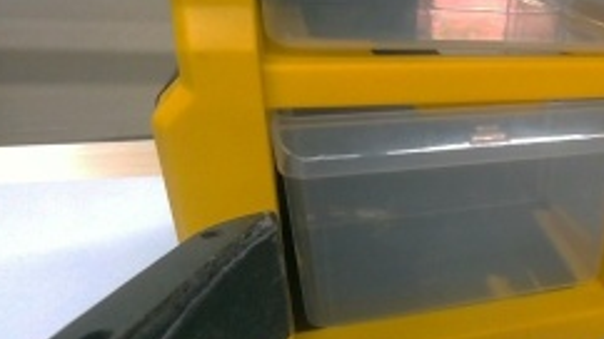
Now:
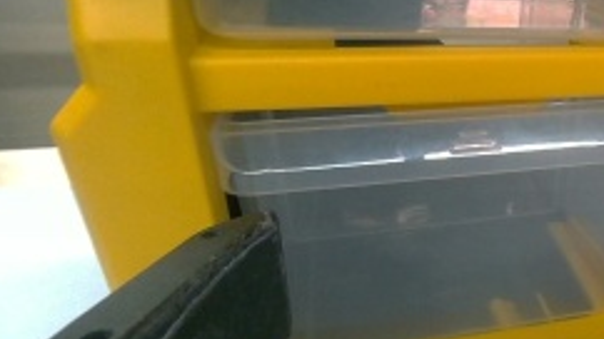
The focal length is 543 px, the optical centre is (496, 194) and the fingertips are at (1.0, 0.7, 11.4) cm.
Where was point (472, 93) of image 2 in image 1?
[486, 94]
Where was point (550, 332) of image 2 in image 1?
[540, 301]
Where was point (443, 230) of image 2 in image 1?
[448, 215]
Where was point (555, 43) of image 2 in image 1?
[551, 54]
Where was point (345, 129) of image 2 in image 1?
[383, 123]
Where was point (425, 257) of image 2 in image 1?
[437, 236]
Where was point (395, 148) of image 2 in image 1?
[424, 139]
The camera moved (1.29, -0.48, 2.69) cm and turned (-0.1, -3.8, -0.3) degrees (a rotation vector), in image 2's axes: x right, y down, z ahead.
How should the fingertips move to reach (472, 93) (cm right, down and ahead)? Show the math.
Same point in image 1: (486, 94)
Lens distortion: small
Without the rotation = (486, 94) rotated by (0.1, 3.8, 0.3) degrees = (523, 93)
Parallax in x = 523 - 472 = 51 px
Pixels from centre = 523 - 496 = 27 px
Depth = (focal length · move right - pixels from centre · move ahead) / parallax = (543 · 1.29 - 27 · 2.69) / 51 = (700.47 - 72.63) / 51 = 627.84 / 51 = 12.3 cm
Right of the camera = (x - centre x) · depth / focal length = (472 - 496) · 12.3 / 543 = -0.5 cm
Down from the camera = (y - centre y) · depth / focal length = (93 - 194) · 12.3 / 543 = -2.3 cm
From the fingertips = (right, down, depth) - fingertips = (-0.5, -2.3, 12.3) - (1.0, 0.7, 11.4) = (-1.5, -3.0, 0.9) cm
Between the fingers? no
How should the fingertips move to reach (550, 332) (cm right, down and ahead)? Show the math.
Same point in image 1: (540, 301)
Lens distortion: small
Without the rotation = (540, 301) rotated by (0.1, 3.8, 0.3) degrees = (576, 301)
Parallax in y = 301 - 332 = -31 px
Pixels from centre = 301 - 194 = 107 px
Depth = (focal length · move down - pixels from centre · move ahead) / parallax = (543 · (-0.48) - 107 · 2.69) / (-31) = (-260.64 - 287.83) / (-31) = -548.47 / (-31) = 17.7 cm
Right of the camera = (x - centre x) · depth / focal length = (550 - 496) · 17.7 / 543 = 1.8 cm
Down from the camera = (y - centre y) · depth / focal length = (332 - 194) · 17.7 / 543 = 4.5 cm
From the fingertips = (right, down, depth) - fingertips = (1.8, 4.5, 17.7) - (1.0, 0.7, 11.4) = (0.8, 3.8, 6.3) cm
Between the fingers? no
